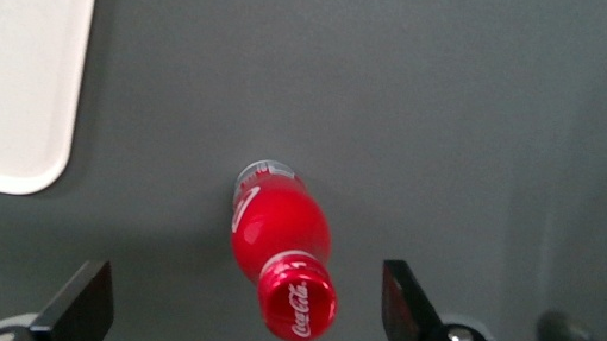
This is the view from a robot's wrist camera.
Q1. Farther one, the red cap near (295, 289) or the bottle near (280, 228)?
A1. The bottle

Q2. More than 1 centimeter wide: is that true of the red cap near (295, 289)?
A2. Yes

